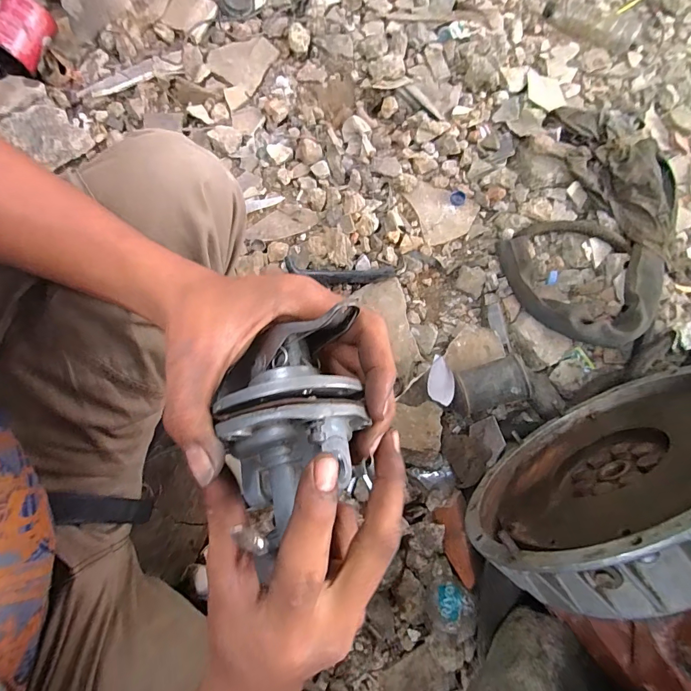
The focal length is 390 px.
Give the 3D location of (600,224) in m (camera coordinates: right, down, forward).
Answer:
(0.489, -0.233, 0.748)

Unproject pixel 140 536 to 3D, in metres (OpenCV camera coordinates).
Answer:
(-0.290, 0.270, 0.553)

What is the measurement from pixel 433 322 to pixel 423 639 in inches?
20.40

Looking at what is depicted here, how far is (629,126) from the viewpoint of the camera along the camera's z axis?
2.661ft

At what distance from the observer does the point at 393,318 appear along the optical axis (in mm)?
719

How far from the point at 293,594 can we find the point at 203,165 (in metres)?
0.286

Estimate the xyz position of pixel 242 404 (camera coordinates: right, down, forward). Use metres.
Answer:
(-0.042, 0.024, 0.161)

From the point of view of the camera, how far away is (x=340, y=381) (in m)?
0.172

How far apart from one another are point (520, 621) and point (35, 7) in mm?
1297

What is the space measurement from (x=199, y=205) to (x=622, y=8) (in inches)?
47.08

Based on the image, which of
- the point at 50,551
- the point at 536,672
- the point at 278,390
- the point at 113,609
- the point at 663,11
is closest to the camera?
the point at 278,390

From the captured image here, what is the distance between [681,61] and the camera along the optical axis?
2.833 ft

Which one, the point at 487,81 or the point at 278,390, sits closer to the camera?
the point at 278,390

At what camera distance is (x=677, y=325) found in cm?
68.7

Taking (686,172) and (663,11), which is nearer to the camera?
(686,172)

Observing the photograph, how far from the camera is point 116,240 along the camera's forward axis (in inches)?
8.91

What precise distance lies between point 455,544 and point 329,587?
0.503 meters

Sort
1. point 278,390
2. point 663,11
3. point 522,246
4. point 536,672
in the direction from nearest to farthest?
point 278,390
point 536,672
point 522,246
point 663,11

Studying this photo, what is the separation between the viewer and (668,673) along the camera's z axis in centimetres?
36.0

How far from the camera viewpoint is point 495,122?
0.836 metres

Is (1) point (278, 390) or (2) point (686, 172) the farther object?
(2) point (686, 172)

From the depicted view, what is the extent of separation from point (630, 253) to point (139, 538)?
3.123ft

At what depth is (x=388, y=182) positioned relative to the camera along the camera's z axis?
807mm
